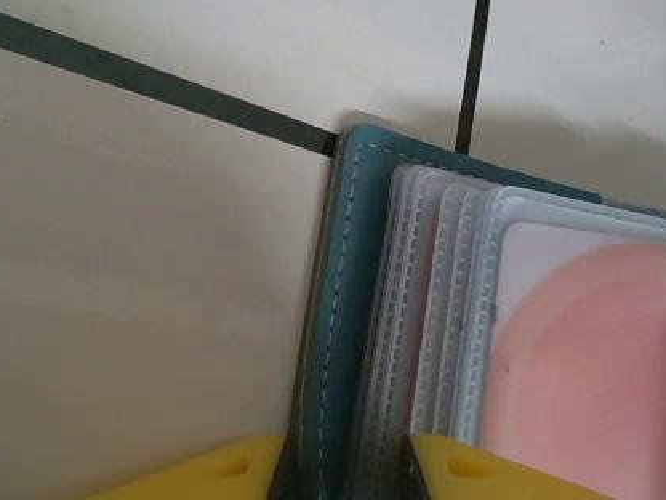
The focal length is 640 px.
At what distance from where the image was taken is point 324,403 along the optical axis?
0.318 ft

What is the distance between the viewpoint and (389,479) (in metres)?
0.10

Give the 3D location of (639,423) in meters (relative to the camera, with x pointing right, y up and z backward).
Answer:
(0.051, -0.029, -0.105)

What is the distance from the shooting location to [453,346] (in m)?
0.09

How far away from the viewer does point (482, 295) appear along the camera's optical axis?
0.09 m

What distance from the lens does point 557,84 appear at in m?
0.14

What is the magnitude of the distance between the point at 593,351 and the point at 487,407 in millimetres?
21

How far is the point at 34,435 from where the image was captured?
0.08 meters

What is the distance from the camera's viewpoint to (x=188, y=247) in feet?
0.29

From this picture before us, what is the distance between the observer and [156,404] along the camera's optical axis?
0.09 meters

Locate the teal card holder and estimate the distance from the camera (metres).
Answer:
(346, 329), 0.099 metres

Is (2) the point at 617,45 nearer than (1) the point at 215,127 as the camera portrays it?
No

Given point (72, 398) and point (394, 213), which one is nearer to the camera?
point (72, 398)

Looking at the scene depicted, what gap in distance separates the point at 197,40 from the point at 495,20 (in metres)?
0.07

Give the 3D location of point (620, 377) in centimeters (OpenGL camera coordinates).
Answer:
(4.7, -2.1, -10.3)

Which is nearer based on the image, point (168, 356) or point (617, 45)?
point (168, 356)

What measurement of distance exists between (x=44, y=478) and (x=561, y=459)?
0.07m

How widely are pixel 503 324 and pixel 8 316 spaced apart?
2.63 inches
